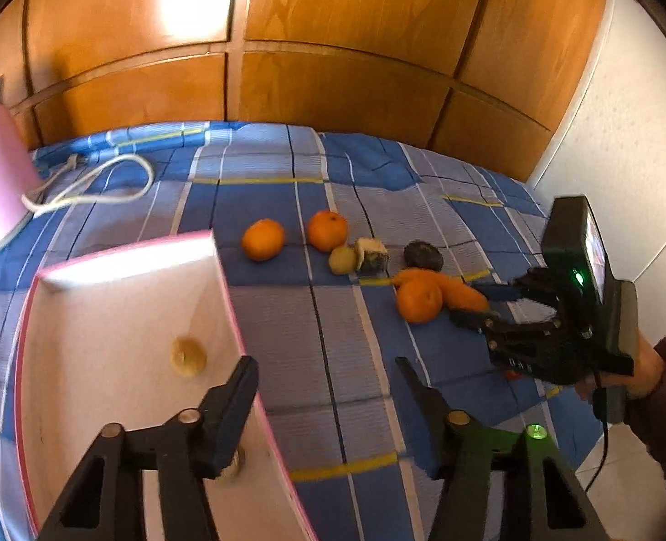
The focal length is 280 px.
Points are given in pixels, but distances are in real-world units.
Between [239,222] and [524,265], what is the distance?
1.285ft

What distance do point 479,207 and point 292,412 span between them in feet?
1.372

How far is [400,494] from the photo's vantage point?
5.56 inches

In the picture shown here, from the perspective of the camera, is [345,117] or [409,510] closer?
[409,510]

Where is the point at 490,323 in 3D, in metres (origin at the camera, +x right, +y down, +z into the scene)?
(0.132, 0.043, 0.205)

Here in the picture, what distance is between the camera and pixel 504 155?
558mm

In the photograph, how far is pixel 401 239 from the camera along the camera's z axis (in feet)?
1.031

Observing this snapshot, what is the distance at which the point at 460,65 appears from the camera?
376mm

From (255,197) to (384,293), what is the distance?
0.179 meters

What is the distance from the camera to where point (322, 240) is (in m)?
0.262

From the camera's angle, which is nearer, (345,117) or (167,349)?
(167,349)

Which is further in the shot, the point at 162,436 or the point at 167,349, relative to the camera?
the point at 167,349

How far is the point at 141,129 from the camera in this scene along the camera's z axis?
1.094 ft

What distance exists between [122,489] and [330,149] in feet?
1.352

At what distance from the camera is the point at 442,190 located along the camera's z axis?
16.14 inches

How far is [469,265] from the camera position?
0.999ft

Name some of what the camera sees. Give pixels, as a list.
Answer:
- white cord [97, 184]

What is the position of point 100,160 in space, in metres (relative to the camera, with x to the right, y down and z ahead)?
(-0.387, -0.196, 0.323)
